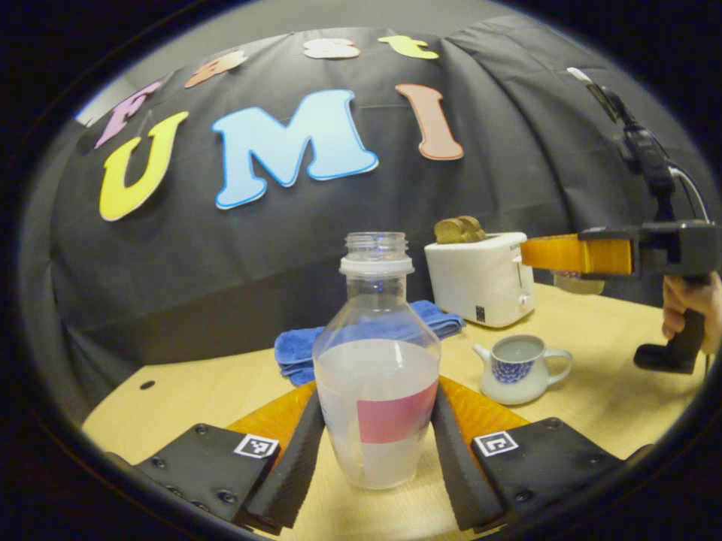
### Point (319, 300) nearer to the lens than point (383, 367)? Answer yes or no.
No

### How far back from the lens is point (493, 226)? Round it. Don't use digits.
Fifty-three centimetres

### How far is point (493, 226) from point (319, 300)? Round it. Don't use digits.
Forty-seven centimetres

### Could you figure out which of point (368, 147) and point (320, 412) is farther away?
Point (368, 147)

